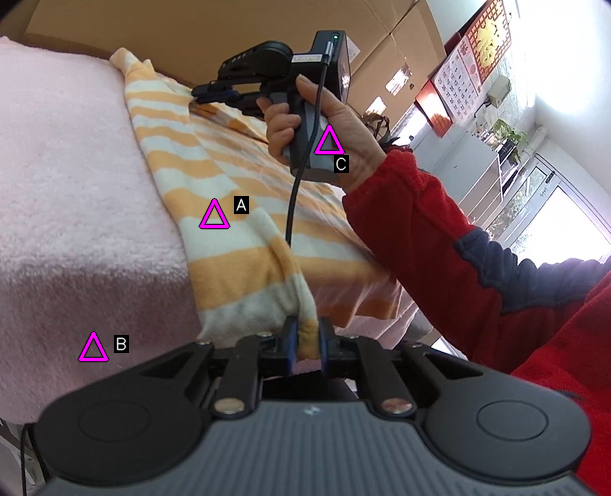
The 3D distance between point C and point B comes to 245 millimetres.
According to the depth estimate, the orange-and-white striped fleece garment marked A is 159 millimetres from the camera.
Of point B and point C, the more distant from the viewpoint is point C.
